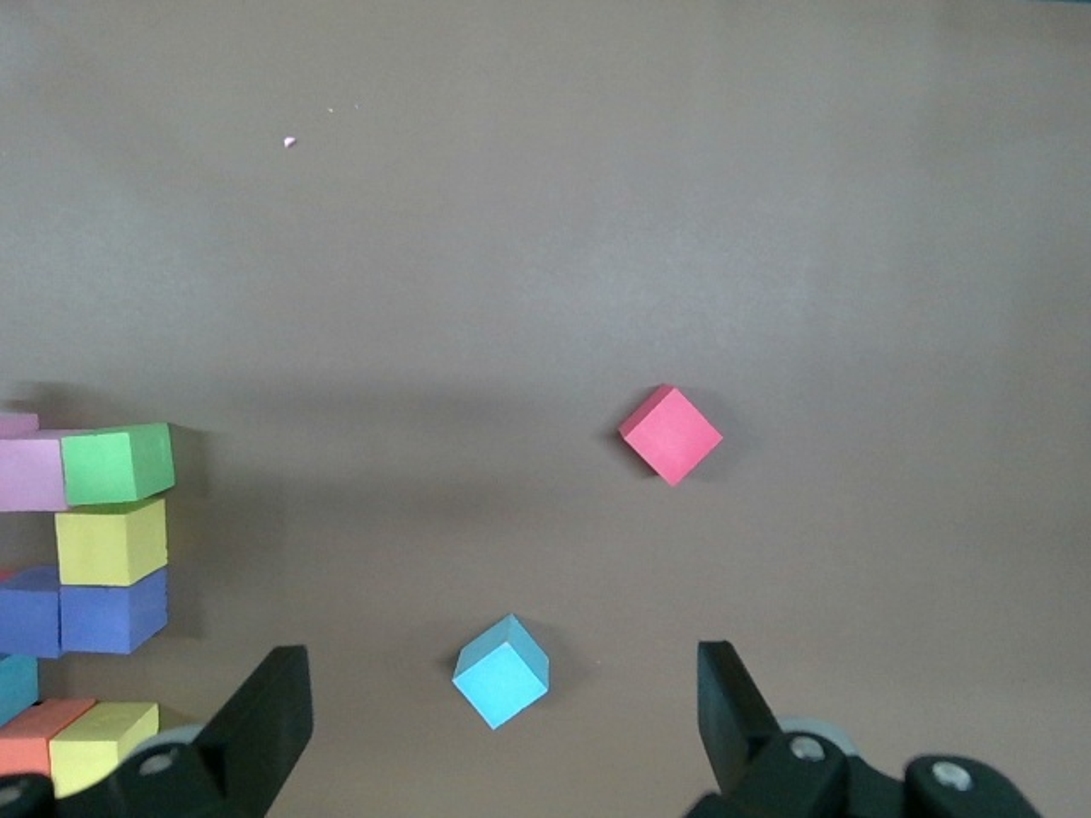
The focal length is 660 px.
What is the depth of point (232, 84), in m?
0.572
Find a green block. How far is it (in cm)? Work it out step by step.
Position in the image: (123, 464)
Endpoints: (113, 428), (122, 502)
Size in pixels = √((122 - 113)² + (502 - 428)²) = 75 px
Actual size ≈ 6.2 cm
Depth = focal length · actual size / size in pixels = 660 · 6.2 / 75 = 54.6 cm
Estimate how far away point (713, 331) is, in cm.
59.5
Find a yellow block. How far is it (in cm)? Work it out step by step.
Position in the image: (108, 544)
Endpoints: (109, 504), (115, 584)
Size in pixels = √((115 - 109)² + (584 - 504)²) = 80 px
Actual size ≈ 6.8 cm
Depth = focal length · actual size / size in pixels = 660 · 6.8 / 80 = 56.1 cm
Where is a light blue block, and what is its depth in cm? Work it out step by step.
Position in the image: (502, 673)
Endpoints: (468, 699), (536, 645)
Size in pixels = √((536 - 468)² + (699 - 645)²) = 87 px
Actual size ≈ 7.5 cm
Depth = focal length · actual size / size in pixels = 660 · 7.5 / 87 = 56.9 cm
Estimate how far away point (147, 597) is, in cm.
58.8
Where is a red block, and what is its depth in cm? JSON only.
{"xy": [36, 737], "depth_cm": 57.3}
